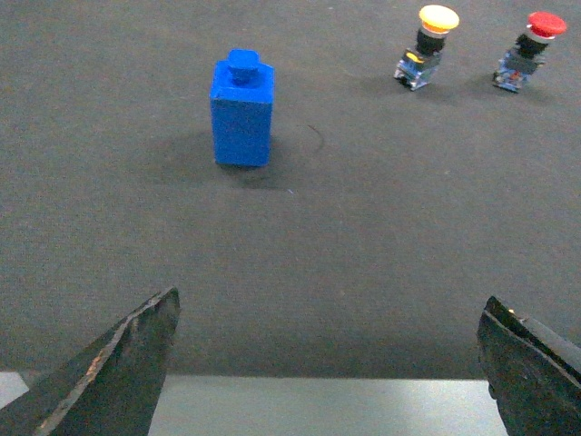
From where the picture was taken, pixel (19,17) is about 16.9 inches away.
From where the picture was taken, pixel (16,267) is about 10.1 inches away.
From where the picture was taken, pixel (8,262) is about 10.1 inches away.
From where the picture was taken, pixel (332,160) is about 13.6 inches away.
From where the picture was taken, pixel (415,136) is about 14.9 inches away.
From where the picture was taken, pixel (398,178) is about 13.5 inches away.
